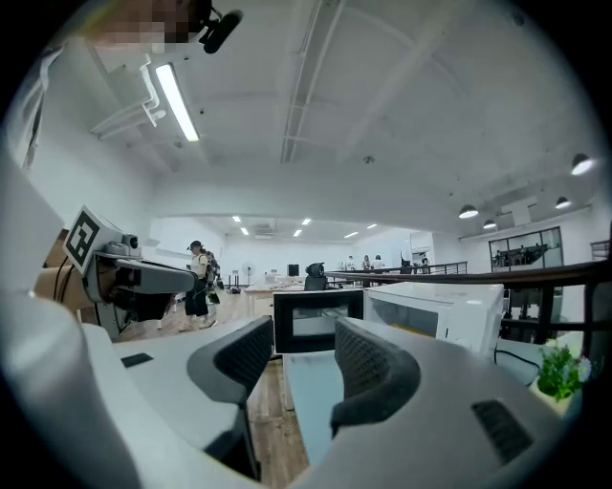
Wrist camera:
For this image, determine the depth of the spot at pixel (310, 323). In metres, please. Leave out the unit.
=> 0.50
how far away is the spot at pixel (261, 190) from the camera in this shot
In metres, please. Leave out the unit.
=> 2.68
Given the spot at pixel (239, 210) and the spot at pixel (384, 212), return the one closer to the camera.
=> spot at pixel (239, 210)
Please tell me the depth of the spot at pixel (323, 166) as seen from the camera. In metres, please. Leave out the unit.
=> 2.94
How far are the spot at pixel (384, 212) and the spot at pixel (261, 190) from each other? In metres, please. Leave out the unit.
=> 2.89
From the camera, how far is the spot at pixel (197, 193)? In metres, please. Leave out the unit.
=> 2.42
